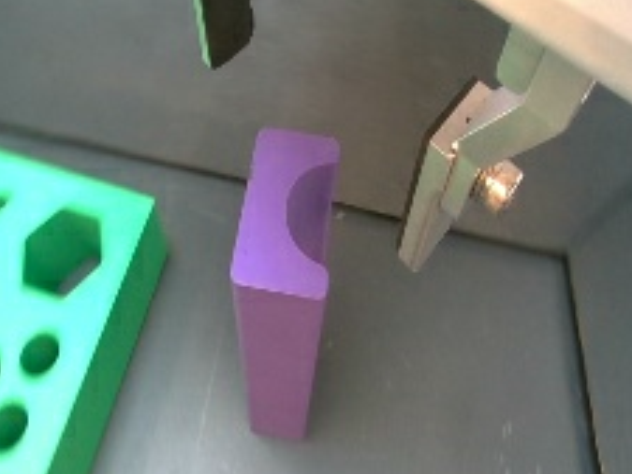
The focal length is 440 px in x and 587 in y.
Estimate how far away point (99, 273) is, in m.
0.270
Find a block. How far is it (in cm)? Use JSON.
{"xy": [279, 273], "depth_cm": 15.9}
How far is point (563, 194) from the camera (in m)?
0.328
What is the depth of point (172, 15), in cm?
34.4
